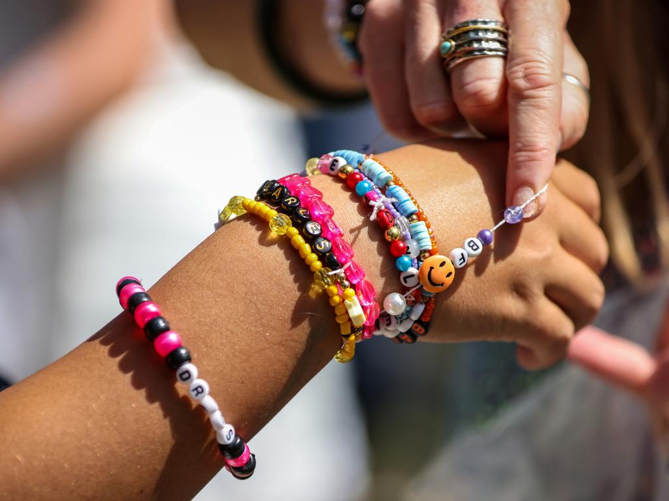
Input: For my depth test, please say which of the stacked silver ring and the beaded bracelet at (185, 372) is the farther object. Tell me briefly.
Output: The stacked silver ring is the more distant one.
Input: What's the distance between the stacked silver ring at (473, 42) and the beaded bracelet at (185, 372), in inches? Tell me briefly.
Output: They're about 5.5 in apart.
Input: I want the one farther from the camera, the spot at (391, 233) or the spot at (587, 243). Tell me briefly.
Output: The spot at (587, 243).
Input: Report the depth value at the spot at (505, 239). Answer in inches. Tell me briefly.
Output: 12.0 in or so.
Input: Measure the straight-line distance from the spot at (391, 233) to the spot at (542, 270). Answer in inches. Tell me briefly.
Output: Roughly 2.5 in.
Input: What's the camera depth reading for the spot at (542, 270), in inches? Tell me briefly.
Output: 12.3 in.
